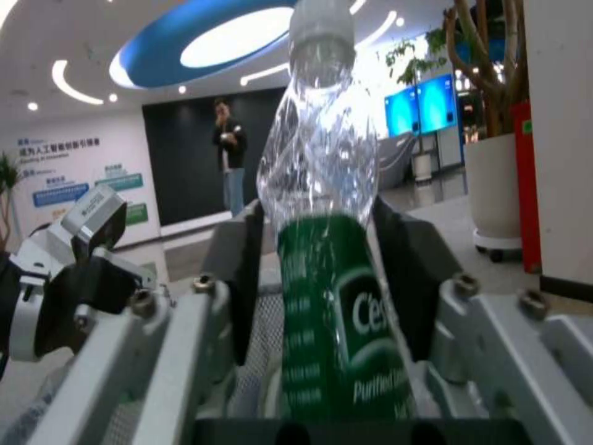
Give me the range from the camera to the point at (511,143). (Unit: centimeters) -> Roughly 131.8 centimeters.
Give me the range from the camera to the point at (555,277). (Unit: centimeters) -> Roughly 106.3 centimeters.
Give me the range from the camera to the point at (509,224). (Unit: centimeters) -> Roughly 139.5 centimeters.
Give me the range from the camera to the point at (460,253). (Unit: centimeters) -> Roughly 172.5 centimeters.
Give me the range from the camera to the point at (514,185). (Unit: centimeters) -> Roughly 134.9 centimeters.
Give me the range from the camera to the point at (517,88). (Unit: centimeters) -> Roughly 139.4 centimeters.
